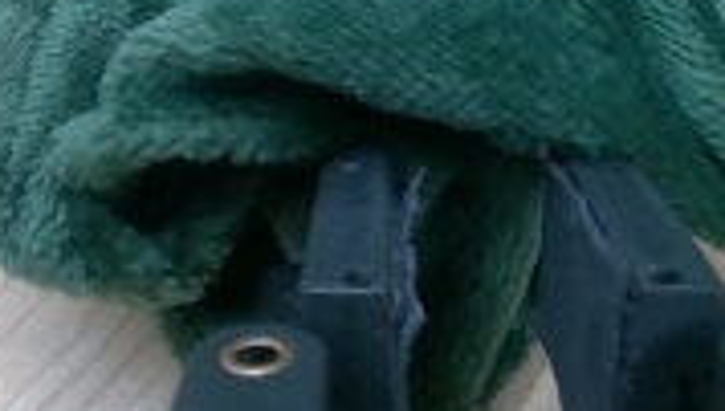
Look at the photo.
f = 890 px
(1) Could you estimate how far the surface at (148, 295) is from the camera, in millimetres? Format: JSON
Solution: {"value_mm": 99}
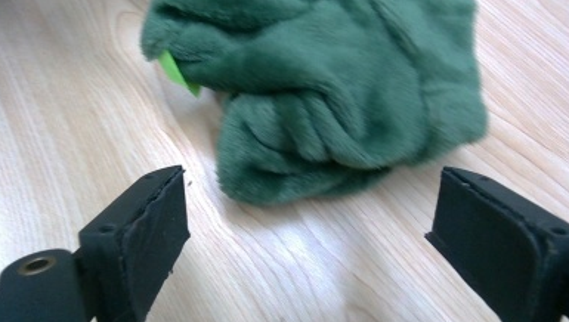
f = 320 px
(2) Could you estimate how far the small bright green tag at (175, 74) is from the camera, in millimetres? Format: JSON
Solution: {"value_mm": 129}
